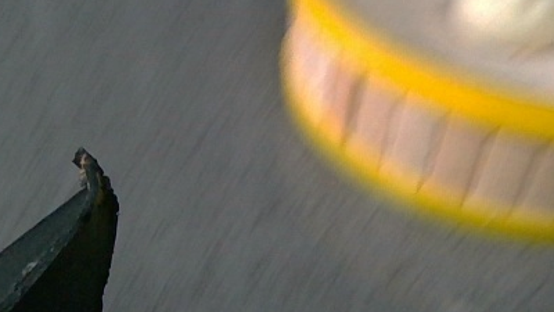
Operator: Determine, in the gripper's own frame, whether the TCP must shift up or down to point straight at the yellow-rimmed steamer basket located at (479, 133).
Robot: down
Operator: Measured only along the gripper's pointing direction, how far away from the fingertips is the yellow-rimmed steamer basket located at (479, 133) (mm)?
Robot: ~82 mm
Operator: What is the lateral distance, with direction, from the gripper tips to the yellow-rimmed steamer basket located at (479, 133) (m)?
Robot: 0.058 m right
